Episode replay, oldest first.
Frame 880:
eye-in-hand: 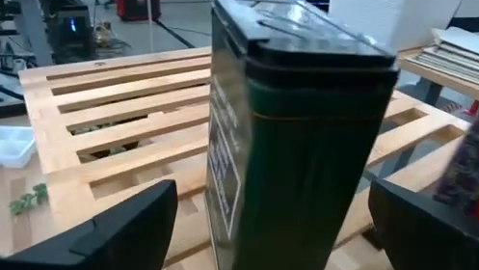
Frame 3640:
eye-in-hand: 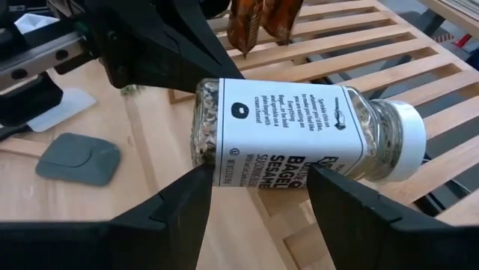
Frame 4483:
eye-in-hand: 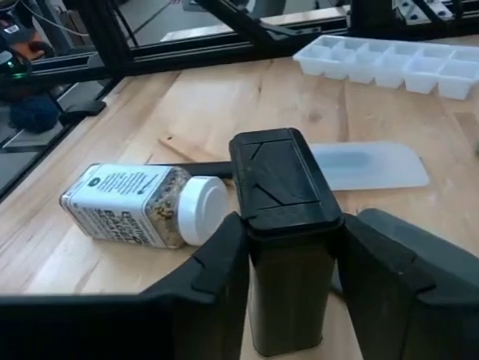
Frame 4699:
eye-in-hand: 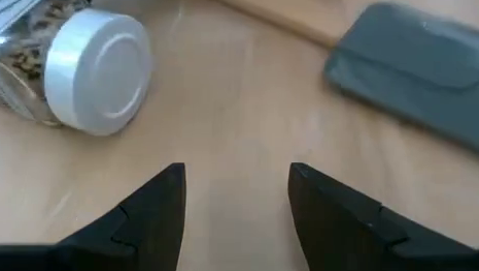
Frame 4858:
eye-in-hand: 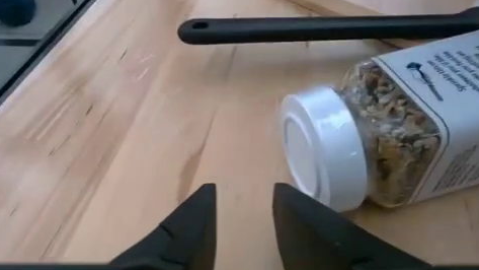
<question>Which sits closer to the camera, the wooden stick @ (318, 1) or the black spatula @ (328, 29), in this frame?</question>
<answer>the black spatula</answer>
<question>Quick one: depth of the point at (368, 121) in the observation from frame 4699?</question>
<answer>13.6 cm</answer>
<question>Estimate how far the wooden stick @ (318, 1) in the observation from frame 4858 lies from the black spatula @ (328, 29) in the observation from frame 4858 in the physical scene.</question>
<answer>5.6 cm</answer>
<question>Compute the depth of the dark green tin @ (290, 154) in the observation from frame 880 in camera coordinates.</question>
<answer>6.1 cm</answer>
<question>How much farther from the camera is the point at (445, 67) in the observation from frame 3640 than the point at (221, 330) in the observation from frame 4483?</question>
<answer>16.0 cm</answer>
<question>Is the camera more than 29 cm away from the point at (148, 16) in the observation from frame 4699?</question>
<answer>no</answer>
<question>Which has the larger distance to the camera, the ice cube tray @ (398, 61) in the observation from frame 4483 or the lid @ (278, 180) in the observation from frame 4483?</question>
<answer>the ice cube tray</answer>
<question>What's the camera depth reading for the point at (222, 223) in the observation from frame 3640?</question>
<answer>28.5 cm</answer>
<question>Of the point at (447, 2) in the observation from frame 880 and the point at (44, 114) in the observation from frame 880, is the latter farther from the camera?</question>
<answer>no</answer>
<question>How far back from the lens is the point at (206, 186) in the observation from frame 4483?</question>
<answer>20.2 cm</answer>
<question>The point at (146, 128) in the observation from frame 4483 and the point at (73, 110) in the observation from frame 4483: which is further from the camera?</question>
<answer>the point at (73, 110) in the observation from frame 4483</answer>
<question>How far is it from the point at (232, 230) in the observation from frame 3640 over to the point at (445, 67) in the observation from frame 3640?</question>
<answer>26.9 cm</answer>
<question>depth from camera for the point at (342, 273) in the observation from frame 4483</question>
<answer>9.4 cm</answer>
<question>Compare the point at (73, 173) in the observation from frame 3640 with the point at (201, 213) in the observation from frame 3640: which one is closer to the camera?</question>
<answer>the point at (201, 213) in the observation from frame 3640</answer>
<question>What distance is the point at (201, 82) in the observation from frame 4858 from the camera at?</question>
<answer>18.9 cm</answer>
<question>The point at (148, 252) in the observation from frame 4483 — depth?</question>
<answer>22.7 cm</answer>
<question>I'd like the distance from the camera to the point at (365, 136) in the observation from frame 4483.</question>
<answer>26.8 cm</answer>
